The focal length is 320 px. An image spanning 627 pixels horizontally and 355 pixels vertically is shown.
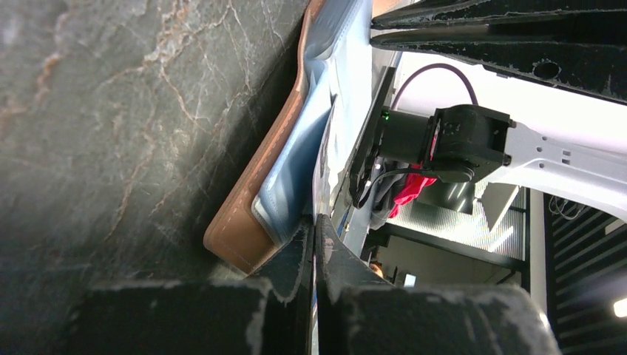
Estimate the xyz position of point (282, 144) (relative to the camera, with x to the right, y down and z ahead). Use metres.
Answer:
(-0.013, -0.012, 0.114)

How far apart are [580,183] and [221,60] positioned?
0.41 metres

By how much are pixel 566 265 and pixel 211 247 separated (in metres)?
4.16

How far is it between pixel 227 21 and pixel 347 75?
0.08 metres

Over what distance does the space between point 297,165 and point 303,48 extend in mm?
45

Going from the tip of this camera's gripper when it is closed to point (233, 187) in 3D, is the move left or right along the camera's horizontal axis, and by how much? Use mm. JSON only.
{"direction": "left", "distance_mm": 27}

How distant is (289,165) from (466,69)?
2.093ft

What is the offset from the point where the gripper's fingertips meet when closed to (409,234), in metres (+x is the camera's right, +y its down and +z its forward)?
(1.340, 0.801, 4.568)

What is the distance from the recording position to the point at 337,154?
183mm

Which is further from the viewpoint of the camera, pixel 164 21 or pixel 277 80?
pixel 277 80

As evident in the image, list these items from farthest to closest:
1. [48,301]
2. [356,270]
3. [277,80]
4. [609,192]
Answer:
[609,192] > [277,80] > [356,270] > [48,301]

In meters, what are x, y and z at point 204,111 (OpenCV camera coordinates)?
(-0.030, -0.018, 0.084)

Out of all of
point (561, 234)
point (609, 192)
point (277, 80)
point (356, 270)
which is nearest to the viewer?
point (356, 270)

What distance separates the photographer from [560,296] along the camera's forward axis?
3.23m

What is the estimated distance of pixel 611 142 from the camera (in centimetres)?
59.1

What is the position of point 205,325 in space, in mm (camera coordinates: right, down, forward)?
(-11, 14, 31)

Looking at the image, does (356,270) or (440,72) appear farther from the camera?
(440,72)

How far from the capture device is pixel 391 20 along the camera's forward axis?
0.15m

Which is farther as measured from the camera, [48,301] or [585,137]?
[585,137]

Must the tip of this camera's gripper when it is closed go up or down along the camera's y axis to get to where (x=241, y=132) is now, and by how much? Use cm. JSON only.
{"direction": "up", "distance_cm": 3.4}

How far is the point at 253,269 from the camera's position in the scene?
11.6cm

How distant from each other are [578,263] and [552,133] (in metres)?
3.35

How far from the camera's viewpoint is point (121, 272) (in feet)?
0.23

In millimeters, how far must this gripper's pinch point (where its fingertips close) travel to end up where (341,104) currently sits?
58

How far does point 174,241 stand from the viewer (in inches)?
3.39

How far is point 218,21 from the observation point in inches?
3.16

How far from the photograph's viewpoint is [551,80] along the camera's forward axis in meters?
0.14
